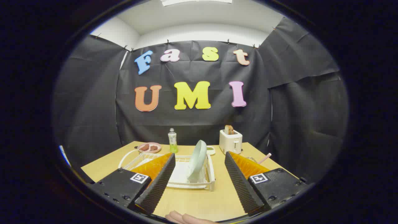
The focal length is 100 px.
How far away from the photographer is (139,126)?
902 millimetres

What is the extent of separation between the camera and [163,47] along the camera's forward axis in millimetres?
913

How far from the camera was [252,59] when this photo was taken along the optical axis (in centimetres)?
94.5

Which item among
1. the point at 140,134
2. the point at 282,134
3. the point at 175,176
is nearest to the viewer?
the point at 175,176

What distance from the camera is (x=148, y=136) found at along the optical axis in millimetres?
916

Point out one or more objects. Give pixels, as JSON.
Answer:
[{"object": "dish rack", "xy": [209, 182]}]

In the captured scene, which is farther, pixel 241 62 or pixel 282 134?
pixel 241 62

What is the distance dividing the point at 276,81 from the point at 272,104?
0.305 m

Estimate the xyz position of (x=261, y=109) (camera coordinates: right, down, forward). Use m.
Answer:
(0.660, -0.062, 0.965)

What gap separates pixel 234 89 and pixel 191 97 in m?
0.452

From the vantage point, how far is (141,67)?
89.7cm

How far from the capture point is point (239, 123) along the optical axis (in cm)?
97.3

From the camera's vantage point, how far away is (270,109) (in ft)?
3.136

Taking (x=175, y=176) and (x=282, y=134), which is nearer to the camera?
(x=175, y=176)

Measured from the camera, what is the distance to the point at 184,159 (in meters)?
0.528

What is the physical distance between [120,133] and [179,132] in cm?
72.2

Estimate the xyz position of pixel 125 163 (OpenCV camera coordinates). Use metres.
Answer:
(-0.475, 0.345, 0.401)

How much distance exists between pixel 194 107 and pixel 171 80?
398 mm
